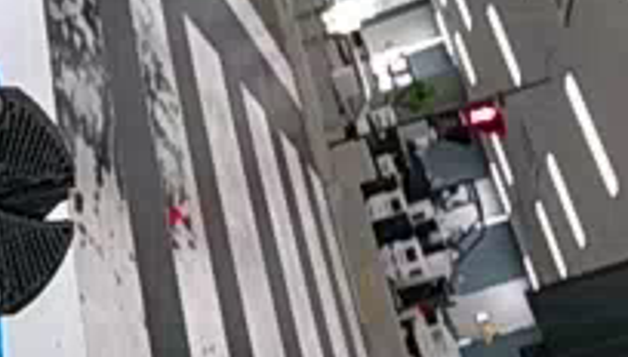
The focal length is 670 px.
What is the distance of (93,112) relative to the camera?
2.36 m

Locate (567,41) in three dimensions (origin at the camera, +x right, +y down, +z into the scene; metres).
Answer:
(2.312, -1.253, 6.249)

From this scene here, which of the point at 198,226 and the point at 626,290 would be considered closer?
the point at 626,290

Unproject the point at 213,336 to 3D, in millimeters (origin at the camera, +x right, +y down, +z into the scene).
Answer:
(-428, 674, 2804)

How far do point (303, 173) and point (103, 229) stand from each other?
3888 millimetres

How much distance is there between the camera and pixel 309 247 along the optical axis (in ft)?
17.20

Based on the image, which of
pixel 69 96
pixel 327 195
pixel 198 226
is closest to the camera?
pixel 69 96

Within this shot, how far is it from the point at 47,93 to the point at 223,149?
3280 mm

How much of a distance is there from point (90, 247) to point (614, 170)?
208.90 inches

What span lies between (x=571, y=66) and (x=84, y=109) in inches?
206.99

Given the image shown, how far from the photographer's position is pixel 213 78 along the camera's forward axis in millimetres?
4094

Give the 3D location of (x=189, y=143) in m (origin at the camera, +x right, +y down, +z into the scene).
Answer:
(-0.620, -0.174, 3.288)

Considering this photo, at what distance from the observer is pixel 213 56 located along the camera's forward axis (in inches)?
167.30

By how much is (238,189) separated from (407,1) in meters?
5.41

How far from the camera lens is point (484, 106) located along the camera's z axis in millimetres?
7053

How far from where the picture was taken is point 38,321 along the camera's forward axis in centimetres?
45.0

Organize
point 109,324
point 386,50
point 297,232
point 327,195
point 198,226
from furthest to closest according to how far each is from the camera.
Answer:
point 386,50 > point 327,195 > point 297,232 > point 198,226 > point 109,324

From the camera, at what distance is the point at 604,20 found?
5.24 meters

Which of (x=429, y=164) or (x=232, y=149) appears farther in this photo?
(x=429, y=164)

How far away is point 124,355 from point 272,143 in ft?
10.68

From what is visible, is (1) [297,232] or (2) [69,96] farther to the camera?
(1) [297,232]

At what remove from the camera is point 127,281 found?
7.285 feet

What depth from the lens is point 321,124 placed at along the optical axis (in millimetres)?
7165
